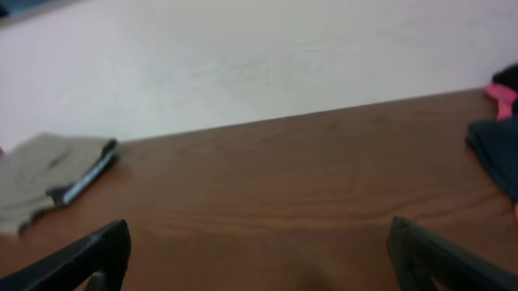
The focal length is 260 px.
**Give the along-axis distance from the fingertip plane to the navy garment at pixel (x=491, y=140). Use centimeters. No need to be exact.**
~25 cm

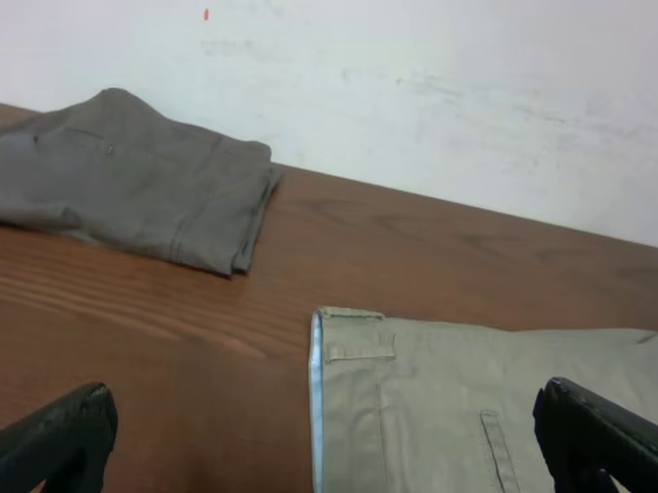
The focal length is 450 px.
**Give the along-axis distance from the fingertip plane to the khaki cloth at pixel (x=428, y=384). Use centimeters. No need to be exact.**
~18 cm

